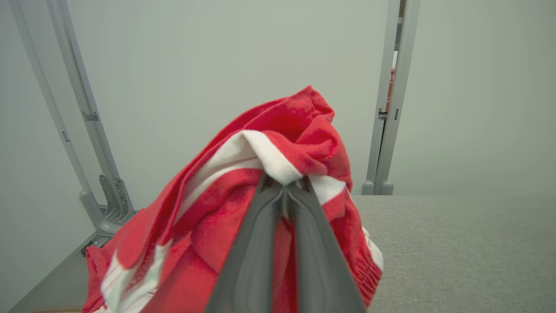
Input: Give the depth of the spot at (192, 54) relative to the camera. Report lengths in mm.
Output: It's roughly 644 millimetres from the lens.
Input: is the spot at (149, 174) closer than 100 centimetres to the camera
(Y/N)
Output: Y
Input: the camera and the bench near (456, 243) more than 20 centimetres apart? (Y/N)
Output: Y
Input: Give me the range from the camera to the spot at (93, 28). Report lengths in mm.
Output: Looks like 639 millimetres.
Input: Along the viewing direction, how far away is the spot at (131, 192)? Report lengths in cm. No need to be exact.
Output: Maybe 87 centimetres.
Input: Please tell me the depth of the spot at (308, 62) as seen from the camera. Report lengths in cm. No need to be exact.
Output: 62 centimetres.
